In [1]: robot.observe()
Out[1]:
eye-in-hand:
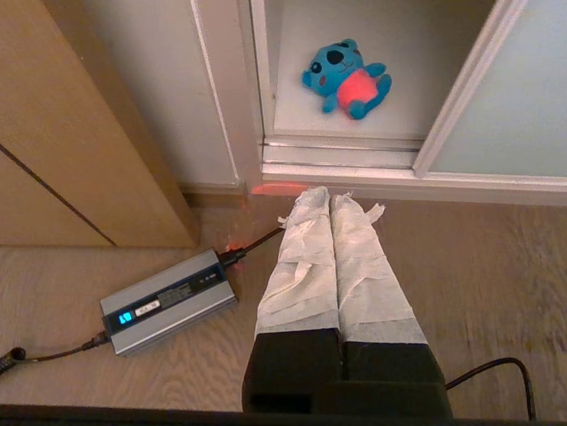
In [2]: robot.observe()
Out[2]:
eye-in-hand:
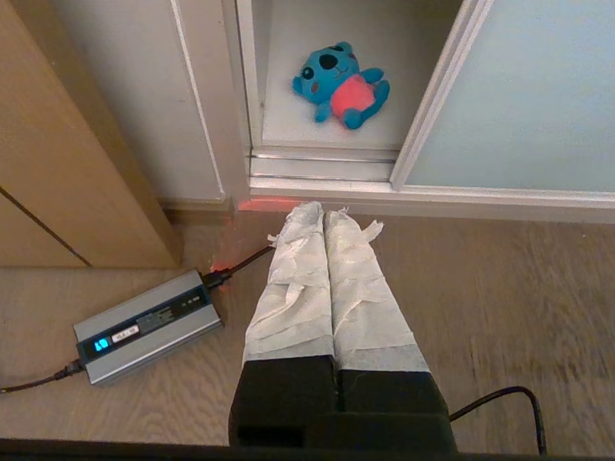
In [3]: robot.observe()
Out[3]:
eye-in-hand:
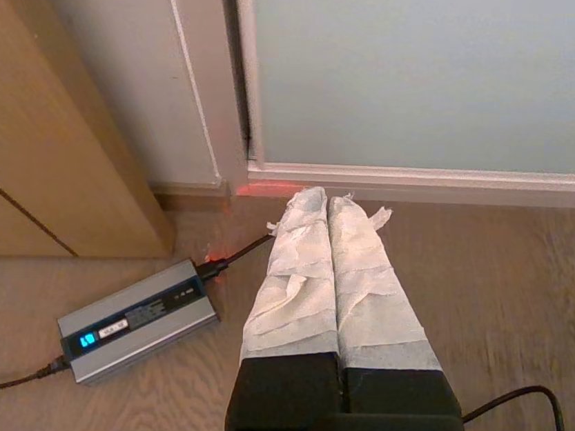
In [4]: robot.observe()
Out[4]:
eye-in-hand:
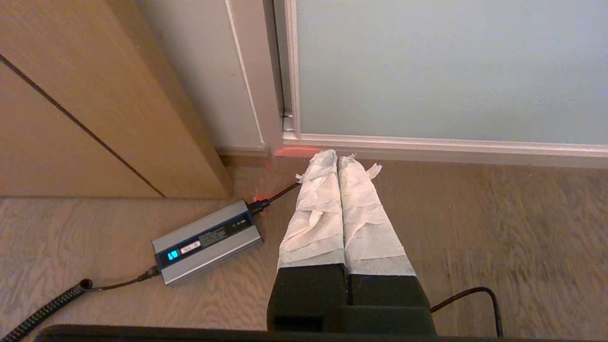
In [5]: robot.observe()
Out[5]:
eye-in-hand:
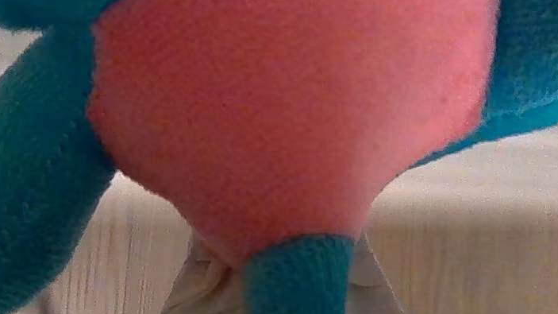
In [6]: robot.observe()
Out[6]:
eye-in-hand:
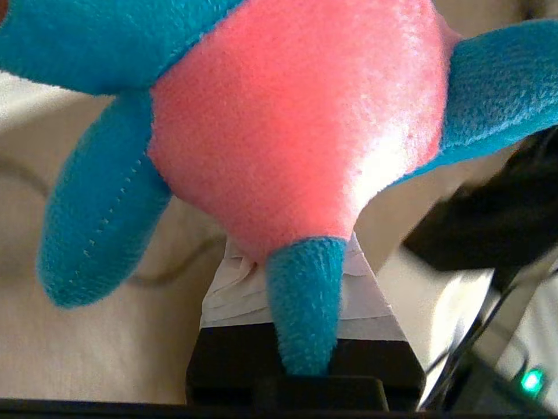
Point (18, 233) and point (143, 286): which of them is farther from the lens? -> That's point (143, 286).
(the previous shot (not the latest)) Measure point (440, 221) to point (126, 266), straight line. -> That's roughly 292 millimetres.
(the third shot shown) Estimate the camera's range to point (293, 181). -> It's 787 millimetres away.
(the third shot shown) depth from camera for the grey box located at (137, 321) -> The grey box located at (137, 321) sits about 669 millimetres away.
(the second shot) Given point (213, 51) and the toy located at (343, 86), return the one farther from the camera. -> The toy located at (343, 86) is further away.
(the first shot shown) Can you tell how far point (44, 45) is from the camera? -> Maybe 327 millimetres.
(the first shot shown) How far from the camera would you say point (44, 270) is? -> Roughly 760 millimetres from the viewpoint.
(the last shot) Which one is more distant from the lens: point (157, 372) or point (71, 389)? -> Farther: point (157, 372)
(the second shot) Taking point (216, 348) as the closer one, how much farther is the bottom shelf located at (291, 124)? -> I'd say 117 millimetres.
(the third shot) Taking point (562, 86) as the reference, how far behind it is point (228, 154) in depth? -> 117 millimetres, approximately.
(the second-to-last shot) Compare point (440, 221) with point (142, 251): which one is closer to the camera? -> Closer: point (142, 251)
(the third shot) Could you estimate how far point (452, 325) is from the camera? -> Estimated at 730 millimetres.
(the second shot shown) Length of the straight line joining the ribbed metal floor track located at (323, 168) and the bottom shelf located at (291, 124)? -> Roughly 114 millimetres in a straight line.
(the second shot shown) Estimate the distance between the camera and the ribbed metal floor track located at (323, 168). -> 791 millimetres or so.
